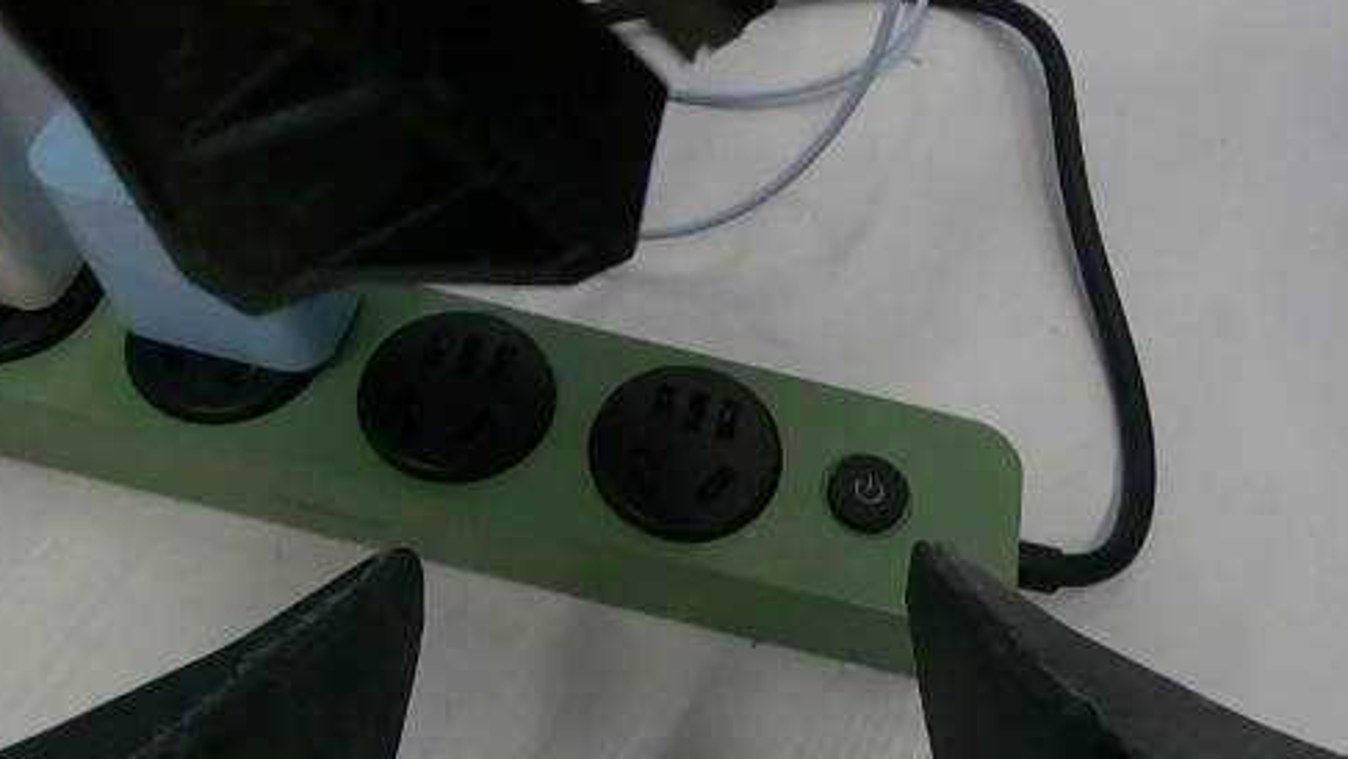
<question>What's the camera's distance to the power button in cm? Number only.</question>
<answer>20.3</answer>
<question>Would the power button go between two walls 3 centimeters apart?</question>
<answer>Yes</answer>
